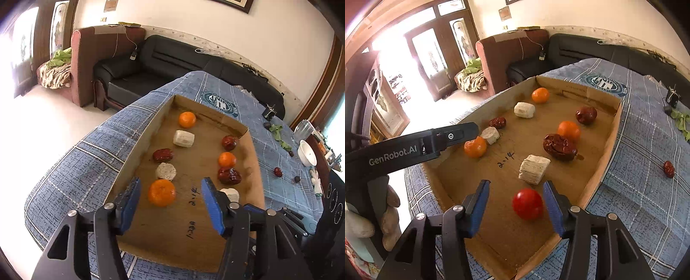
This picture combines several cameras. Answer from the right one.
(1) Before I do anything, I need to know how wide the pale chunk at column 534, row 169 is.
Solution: Roughly 0.026 m
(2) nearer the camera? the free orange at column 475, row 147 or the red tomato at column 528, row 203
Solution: The red tomato
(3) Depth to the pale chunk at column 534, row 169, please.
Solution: Roughly 0.132 m
